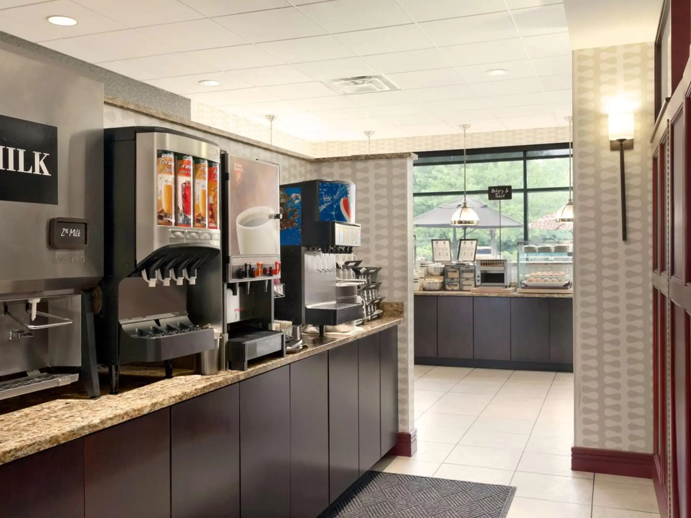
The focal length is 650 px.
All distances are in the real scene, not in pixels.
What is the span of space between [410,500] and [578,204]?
214 centimetres

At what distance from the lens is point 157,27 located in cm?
480

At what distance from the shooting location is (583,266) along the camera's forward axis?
4.26 m

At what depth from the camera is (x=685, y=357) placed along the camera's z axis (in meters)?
2.27

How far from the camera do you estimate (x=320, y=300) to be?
12.0ft

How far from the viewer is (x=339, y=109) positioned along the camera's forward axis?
771 cm

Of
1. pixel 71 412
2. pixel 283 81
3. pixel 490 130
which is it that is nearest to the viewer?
pixel 71 412

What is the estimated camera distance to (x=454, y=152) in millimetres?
10113

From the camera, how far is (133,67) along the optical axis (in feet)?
19.3

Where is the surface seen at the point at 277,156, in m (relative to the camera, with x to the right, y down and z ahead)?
(-0.43, -0.64, 4.08)

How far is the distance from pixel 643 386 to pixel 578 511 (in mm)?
1035

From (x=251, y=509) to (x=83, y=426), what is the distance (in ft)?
3.44

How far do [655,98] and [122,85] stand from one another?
4.57 meters

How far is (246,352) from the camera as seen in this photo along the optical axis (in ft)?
8.31

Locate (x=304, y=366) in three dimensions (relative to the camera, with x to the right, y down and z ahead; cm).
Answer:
(-19, 51, 308)

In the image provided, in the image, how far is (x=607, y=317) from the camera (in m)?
4.23

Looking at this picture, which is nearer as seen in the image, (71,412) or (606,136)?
(71,412)

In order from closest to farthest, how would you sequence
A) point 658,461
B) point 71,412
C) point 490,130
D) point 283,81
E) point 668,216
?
point 71,412
point 668,216
point 658,461
point 283,81
point 490,130

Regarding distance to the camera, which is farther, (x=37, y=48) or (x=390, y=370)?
(x=37, y=48)

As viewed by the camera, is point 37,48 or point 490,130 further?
point 490,130

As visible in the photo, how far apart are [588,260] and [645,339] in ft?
1.97

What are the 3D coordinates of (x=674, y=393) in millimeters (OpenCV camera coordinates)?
(1379, 565, 2770)

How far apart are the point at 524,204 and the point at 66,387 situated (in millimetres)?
8602
